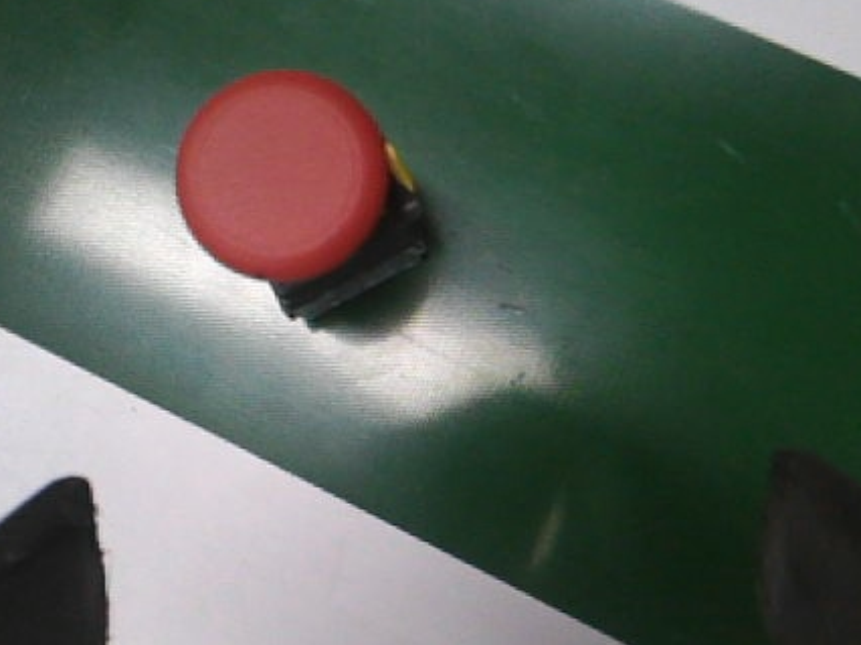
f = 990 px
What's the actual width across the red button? 1.4 inches, roughly.
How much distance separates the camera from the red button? It's roughly 6.8 inches from the lens.
